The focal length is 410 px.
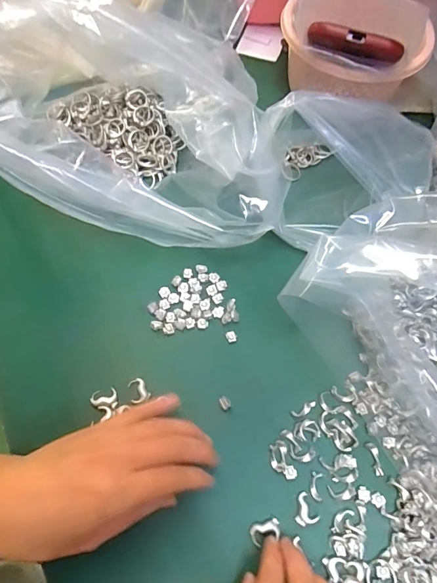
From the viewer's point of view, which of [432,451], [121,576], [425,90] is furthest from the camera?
[425,90]

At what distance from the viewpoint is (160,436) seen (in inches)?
10.27

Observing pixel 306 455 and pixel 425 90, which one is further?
pixel 425 90

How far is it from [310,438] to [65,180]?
25.7 centimetres

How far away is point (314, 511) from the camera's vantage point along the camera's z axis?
292mm

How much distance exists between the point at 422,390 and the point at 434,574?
0.12 m

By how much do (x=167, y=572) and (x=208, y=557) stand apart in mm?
28

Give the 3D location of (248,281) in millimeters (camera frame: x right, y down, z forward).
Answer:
(27, -9, 369)

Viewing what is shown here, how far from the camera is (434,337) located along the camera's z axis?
311 mm

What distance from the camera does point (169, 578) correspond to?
0.27m

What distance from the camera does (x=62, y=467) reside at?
0.780 ft

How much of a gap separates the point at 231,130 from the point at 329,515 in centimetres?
28.5

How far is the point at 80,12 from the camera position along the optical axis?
24.0 centimetres

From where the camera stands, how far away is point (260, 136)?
31.3 centimetres

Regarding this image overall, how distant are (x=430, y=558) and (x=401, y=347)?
0.14 meters

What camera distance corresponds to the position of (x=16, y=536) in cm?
22.5

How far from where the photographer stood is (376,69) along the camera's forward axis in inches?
14.28

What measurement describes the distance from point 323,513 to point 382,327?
5.72 inches

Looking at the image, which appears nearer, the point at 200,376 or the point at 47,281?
the point at 200,376

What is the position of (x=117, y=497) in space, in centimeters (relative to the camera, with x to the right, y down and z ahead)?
(-5.6, 11.4, 22.8)

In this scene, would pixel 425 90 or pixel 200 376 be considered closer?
pixel 200 376

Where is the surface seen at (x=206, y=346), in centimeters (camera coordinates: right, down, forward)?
(-1.0, 4.6, 34.5)

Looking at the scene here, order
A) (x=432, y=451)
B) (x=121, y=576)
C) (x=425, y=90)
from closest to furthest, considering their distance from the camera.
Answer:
1. (x=121, y=576)
2. (x=432, y=451)
3. (x=425, y=90)
